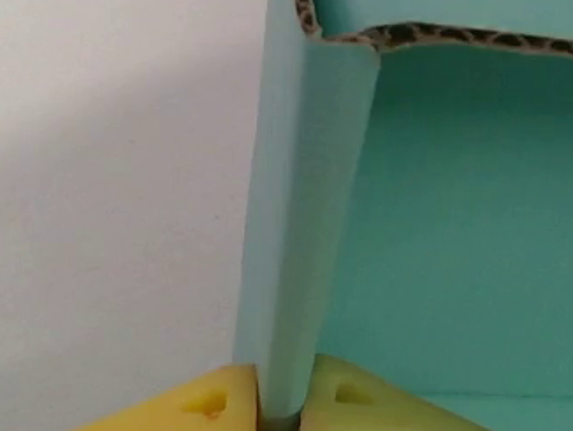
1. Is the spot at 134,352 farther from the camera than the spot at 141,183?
No.
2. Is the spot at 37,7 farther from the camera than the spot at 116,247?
Yes.
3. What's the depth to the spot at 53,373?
Around 14.2 cm.
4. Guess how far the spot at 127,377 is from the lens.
Around 14.4 cm.
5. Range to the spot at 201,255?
Around 16.2 cm.
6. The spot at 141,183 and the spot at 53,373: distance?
Around 5.1 cm.
